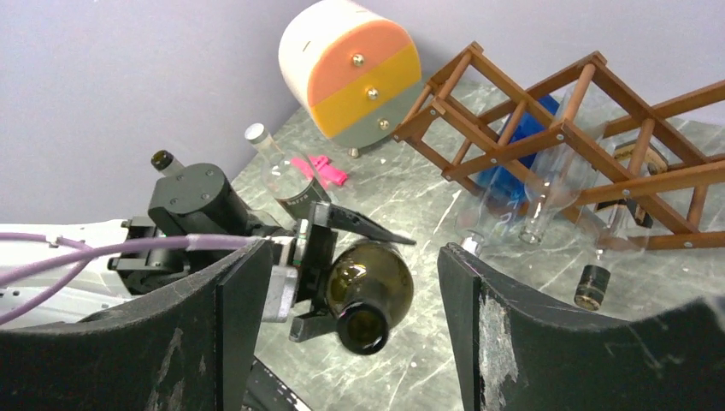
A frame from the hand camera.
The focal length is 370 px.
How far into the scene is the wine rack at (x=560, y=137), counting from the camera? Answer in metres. Approx. 0.401 m
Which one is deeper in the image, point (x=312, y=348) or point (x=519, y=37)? Point (x=519, y=37)
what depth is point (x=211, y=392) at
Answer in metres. Approx. 0.095 m
